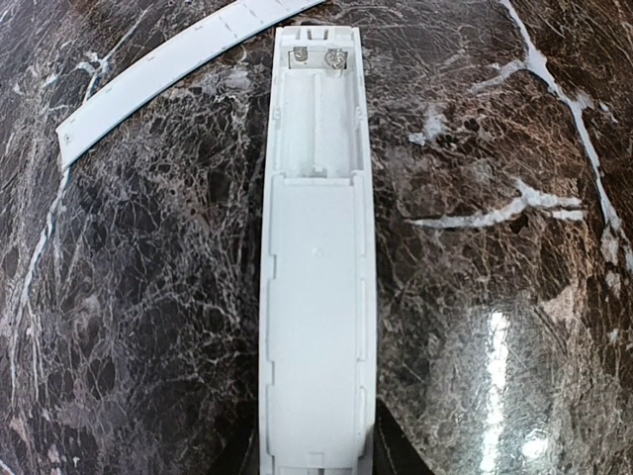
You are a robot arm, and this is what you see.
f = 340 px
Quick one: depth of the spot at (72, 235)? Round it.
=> Estimated at 0.12 m.
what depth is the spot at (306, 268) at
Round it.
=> I'd say 0.08 m.
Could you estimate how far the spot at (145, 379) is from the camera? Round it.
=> Around 0.11 m.
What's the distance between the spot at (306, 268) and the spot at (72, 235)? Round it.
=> They're about 0.11 m apart.
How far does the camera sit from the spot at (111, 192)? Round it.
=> About 0.12 m from the camera.
